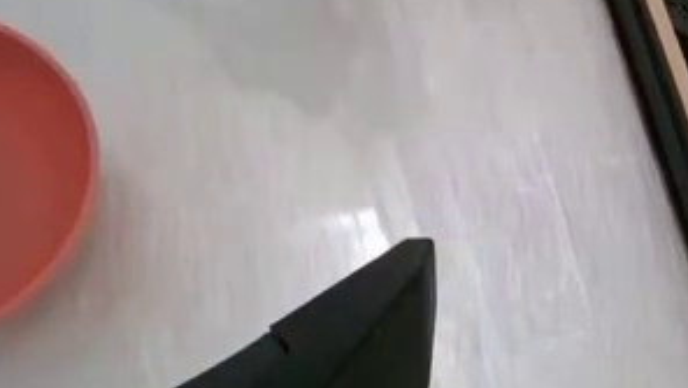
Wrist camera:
The vector from the wooden rail @ (677, 70) to the spot at pixel (247, 270) has a length of 294 mm.
The vector from the spot at pixel (268, 303) to the spot at pixel (359, 26) has a length of 173 mm.
The vector from the spot at pixel (115, 370) to the spot at pixel (421, 275) has a length of 338 mm.
The vector from the spot at pixel (145, 254) to the spot at pixel (8, 105) has a length of 99 mm.
The distance from the camera to the spot at pixel (8, 105) comes out to 414 mm.
Measured from the camera, the wooden rail @ (677, 70) is 458 mm away.
